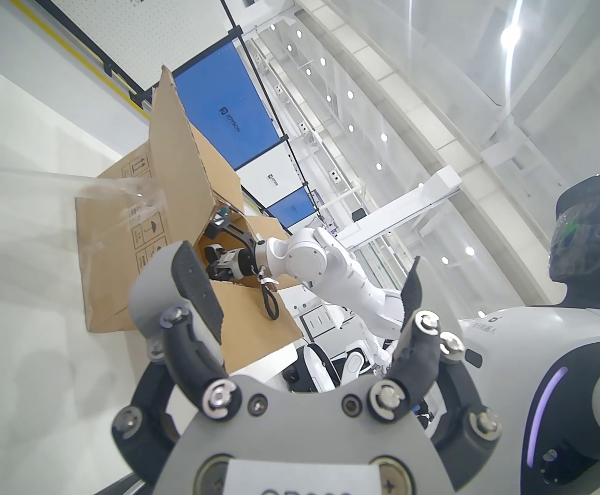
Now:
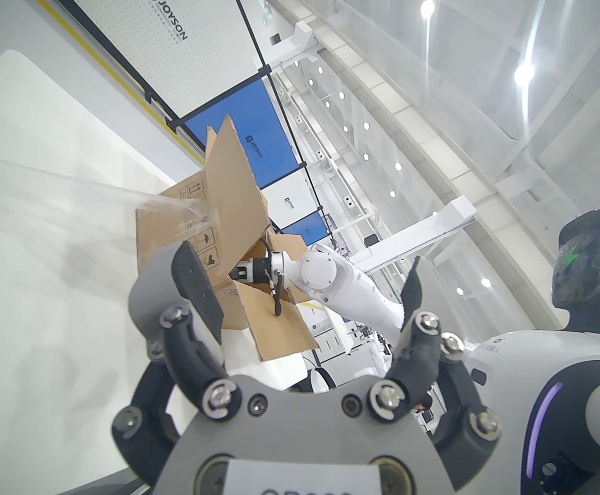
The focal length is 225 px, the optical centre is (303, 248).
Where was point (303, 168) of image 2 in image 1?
[284, 142]
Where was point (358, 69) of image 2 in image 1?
[339, 32]
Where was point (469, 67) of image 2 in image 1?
[454, 29]
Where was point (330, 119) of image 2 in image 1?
[312, 88]
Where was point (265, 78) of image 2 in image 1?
[237, 41]
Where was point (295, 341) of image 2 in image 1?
[274, 336]
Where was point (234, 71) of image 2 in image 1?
[201, 35]
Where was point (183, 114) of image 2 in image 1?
[148, 86]
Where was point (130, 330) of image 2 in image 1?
[74, 343]
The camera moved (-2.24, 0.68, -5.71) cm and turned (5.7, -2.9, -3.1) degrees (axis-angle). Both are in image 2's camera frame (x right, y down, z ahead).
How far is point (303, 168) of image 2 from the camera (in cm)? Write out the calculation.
Same point in image 1: (284, 142)
Lens distortion: small
Without the rotation = (284, 142) rotated by (-5.7, 2.9, 3.1) degrees = (301, 168)
Shift in x = 301 - 303 = -2 px, too small to triangulate
Depth by eye: about 368.2 cm
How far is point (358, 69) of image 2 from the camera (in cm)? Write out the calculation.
Same point in image 1: (339, 32)
Lens distortion: too large to triangulate
Depth by eye: about 582.9 cm
